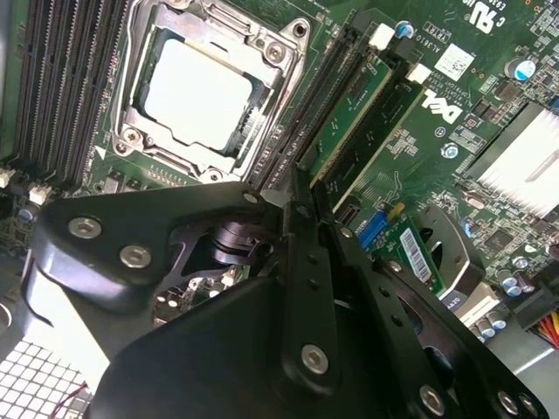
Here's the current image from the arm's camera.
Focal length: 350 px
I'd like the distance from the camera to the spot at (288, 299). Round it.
about 8 cm
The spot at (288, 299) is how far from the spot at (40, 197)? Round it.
about 17 cm
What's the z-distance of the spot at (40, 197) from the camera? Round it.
about 18 cm
